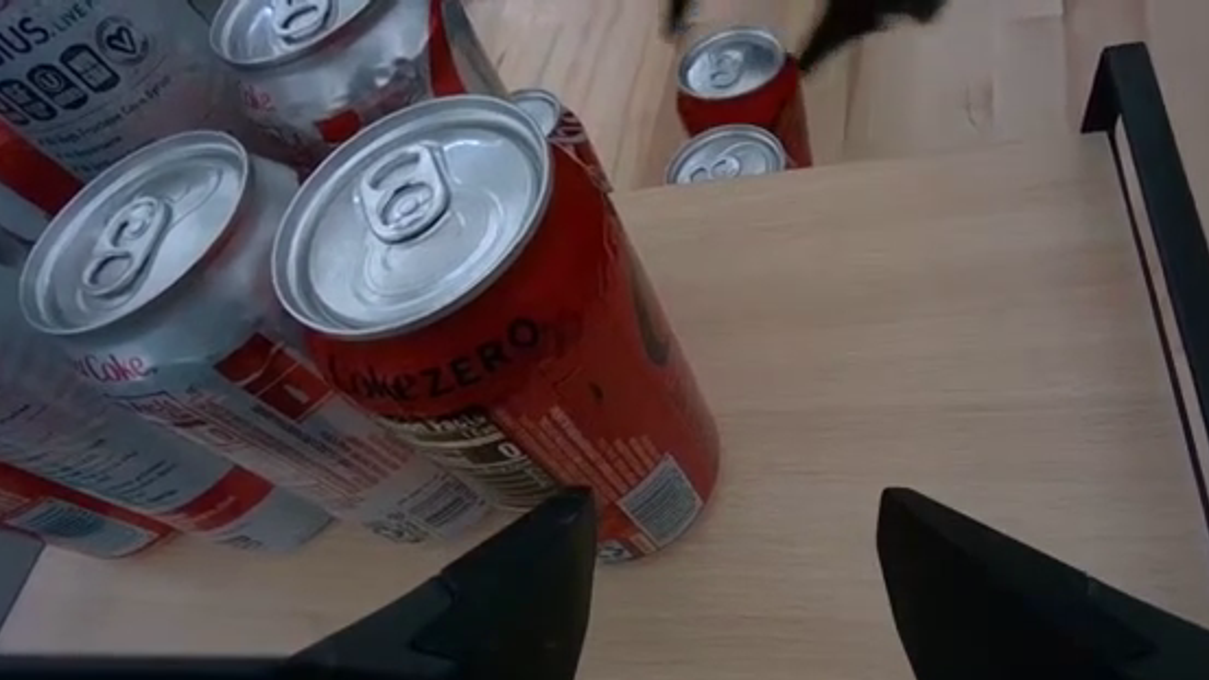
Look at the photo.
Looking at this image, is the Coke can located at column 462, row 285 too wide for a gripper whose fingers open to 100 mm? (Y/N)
N
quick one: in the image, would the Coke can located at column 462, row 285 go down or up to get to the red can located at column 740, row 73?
up
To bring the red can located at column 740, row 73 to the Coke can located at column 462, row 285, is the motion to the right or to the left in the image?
left
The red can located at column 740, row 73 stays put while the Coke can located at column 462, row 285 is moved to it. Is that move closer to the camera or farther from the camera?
farther
